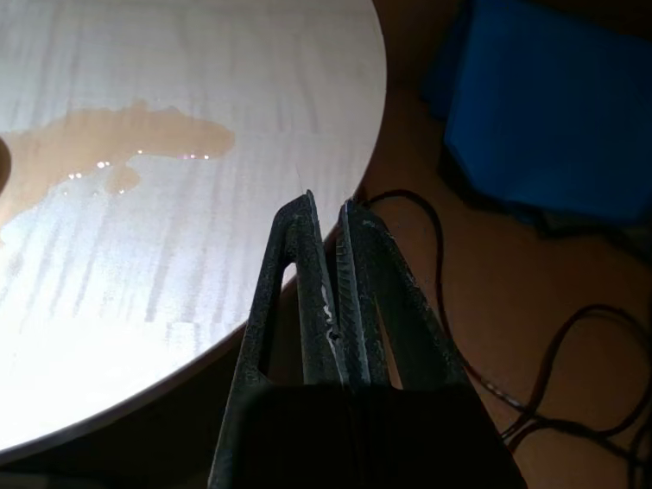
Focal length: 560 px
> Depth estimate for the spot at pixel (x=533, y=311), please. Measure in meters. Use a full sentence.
The camera is separated from the spot at pixel (x=533, y=311) by 0.66m.
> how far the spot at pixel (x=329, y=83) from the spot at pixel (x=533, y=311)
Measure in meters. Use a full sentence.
The estimated distance from the spot at pixel (x=533, y=311) to the spot at pixel (x=329, y=83) is 0.41m.
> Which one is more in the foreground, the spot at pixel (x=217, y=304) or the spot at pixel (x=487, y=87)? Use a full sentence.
Between the spot at pixel (x=217, y=304) and the spot at pixel (x=487, y=87), the lens is nearest to the spot at pixel (x=217, y=304).
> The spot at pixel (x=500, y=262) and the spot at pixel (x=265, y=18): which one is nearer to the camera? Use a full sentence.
In the depth comparison of the spot at pixel (x=500, y=262) and the spot at pixel (x=265, y=18), the closer one is the spot at pixel (x=265, y=18).
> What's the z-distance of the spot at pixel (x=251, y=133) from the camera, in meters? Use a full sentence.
From where the picture was taken, the spot at pixel (x=251, y=133) is about 0.35m away.
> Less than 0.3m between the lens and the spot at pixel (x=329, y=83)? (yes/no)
No.
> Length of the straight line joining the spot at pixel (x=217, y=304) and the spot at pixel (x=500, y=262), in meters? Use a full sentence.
As the crow flies, the spot at pixel (x=217, y=304) to the spot at pixel (x=500, y=262) is 0.48m.
